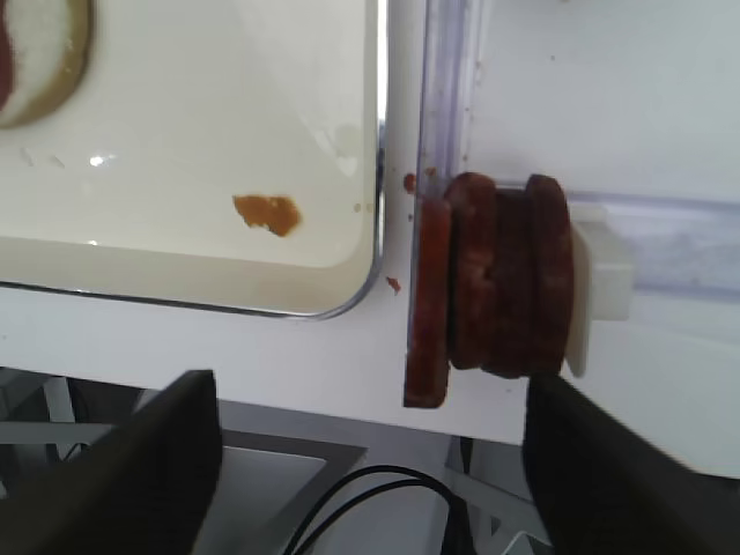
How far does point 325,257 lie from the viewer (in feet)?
0.714

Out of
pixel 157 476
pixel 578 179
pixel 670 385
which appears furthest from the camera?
pixel 670 385

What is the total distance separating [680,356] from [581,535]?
14.4 centimetres

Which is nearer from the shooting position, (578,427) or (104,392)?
(578,427)

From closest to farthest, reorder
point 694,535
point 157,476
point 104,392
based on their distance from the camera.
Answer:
1. point 694,535
2. point 157,476
3. point 104,392

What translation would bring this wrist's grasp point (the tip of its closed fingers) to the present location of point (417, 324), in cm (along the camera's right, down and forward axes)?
(1.2, -1.6, 2.8)

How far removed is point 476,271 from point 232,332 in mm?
132

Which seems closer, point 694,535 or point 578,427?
point 694,535

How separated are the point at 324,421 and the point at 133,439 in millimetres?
438

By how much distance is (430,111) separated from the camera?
192 mm

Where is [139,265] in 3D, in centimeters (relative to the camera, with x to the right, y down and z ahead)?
(-9.3, 0.2, 22.4)

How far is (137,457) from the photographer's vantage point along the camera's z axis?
0.274 feet

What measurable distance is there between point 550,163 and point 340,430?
37.2 centimetres

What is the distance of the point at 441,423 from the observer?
241 mm

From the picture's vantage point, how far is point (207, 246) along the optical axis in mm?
225

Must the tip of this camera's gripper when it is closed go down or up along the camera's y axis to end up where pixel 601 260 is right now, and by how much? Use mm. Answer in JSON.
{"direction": "up", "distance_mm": 33}

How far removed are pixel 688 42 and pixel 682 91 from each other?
1.4 cm

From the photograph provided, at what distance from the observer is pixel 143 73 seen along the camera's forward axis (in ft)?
0.661

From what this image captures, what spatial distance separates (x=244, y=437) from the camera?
496 millimetres

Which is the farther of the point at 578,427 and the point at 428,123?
the point at 428,123

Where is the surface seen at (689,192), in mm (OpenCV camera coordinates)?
(104, -22, 188)

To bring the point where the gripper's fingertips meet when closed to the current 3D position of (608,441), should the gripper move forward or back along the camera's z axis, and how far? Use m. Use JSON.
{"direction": "back", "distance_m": 0.032}

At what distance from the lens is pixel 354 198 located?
0.676 feet

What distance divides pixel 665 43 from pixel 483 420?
0.153 m

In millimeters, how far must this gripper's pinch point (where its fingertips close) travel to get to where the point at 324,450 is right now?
386

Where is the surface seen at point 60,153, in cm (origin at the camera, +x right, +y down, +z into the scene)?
(-12.1, -4.1, 22.0)

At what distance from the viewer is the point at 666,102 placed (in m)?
0.179
